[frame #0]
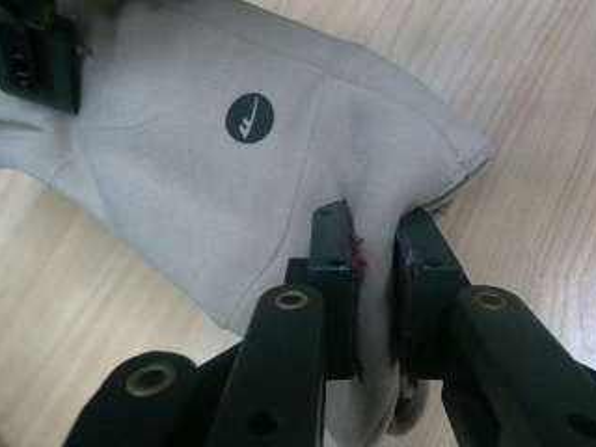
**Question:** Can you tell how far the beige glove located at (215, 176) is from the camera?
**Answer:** The distance from the camera to the beige glove located at (215, 176) is 5.7 inches.

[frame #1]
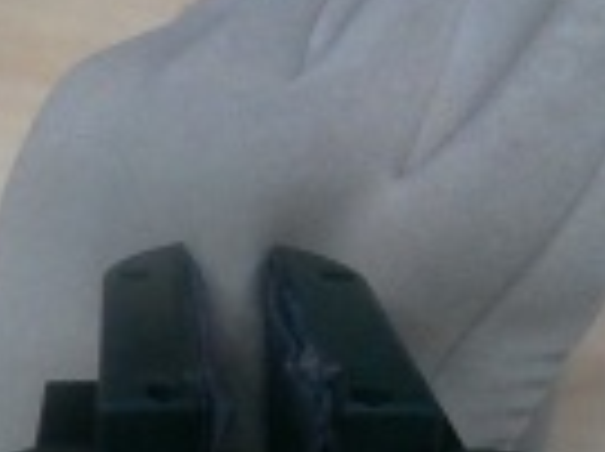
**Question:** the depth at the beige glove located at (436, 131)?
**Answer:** Looking through the camera, the beige glove located at (436, 131) is about 5.4 inches away.

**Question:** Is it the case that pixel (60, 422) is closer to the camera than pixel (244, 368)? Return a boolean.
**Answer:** True

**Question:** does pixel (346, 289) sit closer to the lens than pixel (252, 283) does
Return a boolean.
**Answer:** True

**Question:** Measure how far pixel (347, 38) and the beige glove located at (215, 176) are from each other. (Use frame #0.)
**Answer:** The actual distance between pixel (347, 38) and the beige glove located at (215, 176) is close to 5.0 inches.

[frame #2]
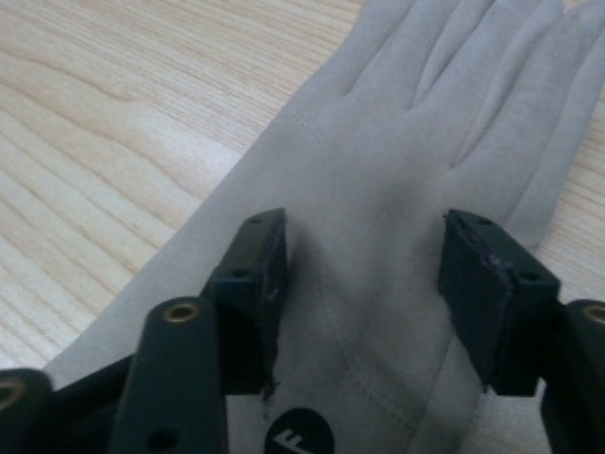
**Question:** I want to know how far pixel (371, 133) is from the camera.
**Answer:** The range from the camera to pixel (371, 133) is 4.6 inches.

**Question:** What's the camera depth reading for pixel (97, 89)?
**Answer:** The z-distance from the camera to pixel (97, 89) is 5.9 inches.

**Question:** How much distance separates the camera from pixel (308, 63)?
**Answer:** Seen from the camera, pixel (308, 63) lies at a depth of 5.9 inches.

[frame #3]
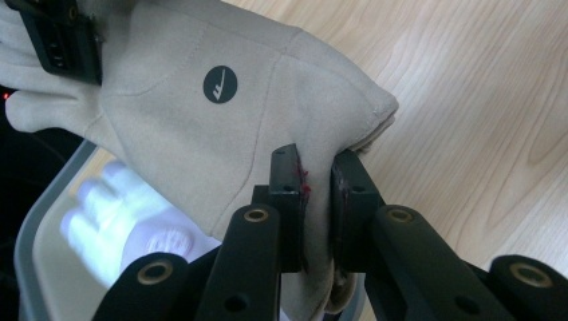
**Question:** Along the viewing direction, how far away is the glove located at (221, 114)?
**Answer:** Measured from the camera, the glove located at (221, 114) is 5.5 inches away.

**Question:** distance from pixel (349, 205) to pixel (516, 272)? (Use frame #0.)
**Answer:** The real-world distance between pixel (349, 205) and pixel (516, 272) is approximately 3.3 inches.

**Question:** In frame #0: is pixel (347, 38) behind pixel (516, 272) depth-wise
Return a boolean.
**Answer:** True

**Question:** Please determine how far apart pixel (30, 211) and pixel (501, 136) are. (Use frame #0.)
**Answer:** Straight-line distance, pixel (30, 211) to pixel (501, 136): 11.2 inches.

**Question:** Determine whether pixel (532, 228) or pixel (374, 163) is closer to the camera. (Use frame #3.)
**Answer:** Depth-wise, of pixel (532, 228) and pixel (374, 163), the nearer is pixel (532, 228).

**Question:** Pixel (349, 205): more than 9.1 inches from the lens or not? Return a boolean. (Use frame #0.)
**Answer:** False

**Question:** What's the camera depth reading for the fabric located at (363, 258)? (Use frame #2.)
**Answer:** The estimated depth of the fabric located at (363, 258) from the camera is 3.9 inches.

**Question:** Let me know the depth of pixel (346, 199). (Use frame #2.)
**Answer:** The photo places pixel (346, 199) at a depth of 4.2 inches.

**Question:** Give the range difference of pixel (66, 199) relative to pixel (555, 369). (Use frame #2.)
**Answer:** Measured from the camera, pixel (66, 199) sits behind pixel (555, 369) by 2.6 inches.

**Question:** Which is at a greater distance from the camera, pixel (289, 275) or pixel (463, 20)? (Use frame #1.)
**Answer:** Comparing pixel (463, 20) and pixel (289, 275), the more distant object is pixel (463, 20).

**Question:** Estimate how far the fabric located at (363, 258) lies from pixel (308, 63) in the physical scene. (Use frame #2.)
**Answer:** Taking depth into account, pixel (308, 63) and the fabric located at (363, 258) are 3.4 inches apart.

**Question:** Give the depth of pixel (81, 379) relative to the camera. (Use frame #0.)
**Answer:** Seen from the camera, pixel (81, 379) lies at a depth of 8.3 inches.

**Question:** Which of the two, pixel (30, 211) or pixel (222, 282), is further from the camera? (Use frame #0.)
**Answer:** Given pixel (30, 211) and pixel (222, 282), the farther one from the lens is pixel (30, 211).

